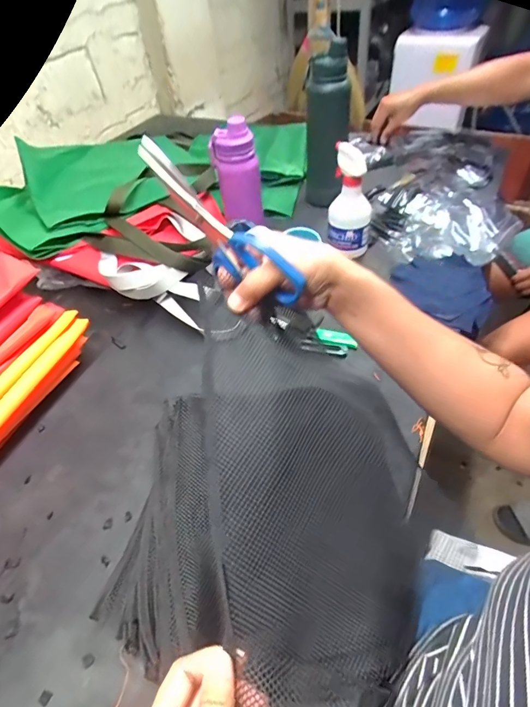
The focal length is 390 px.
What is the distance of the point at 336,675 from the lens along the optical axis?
330 millimetres

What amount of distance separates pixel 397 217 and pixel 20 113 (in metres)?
1.067

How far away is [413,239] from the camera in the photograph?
758 millimetres

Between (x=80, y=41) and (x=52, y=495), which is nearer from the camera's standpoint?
(x=52, y=495)

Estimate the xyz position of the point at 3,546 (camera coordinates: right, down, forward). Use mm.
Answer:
(-295, 217, 437)

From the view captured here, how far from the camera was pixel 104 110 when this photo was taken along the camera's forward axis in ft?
4.216

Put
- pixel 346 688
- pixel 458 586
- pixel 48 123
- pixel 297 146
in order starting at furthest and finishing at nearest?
pixel 48 123, pixel 297 146, pixel 458 586, pixel 346 688

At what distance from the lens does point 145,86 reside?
1.380 m

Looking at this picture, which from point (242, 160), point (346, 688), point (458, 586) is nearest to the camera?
point (346, 688)

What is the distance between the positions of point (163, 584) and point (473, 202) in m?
0.801

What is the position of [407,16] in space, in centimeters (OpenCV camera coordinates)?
(64.2, -152.5, 175.2)

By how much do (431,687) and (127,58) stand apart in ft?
5.525

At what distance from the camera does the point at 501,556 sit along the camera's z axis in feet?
1.770

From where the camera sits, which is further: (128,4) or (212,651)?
(128,4)

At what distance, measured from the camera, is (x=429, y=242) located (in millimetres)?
748

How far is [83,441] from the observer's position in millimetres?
522

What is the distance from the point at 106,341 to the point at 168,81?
118.3 centimetres

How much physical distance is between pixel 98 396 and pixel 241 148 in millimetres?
481

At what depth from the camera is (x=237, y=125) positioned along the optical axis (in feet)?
2.157

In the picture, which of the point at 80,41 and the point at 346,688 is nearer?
the point at 346,688

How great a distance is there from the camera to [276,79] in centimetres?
213.6

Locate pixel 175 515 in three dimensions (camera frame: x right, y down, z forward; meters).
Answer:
(-0.094, 0.170, 0.408)

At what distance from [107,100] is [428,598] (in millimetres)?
1562
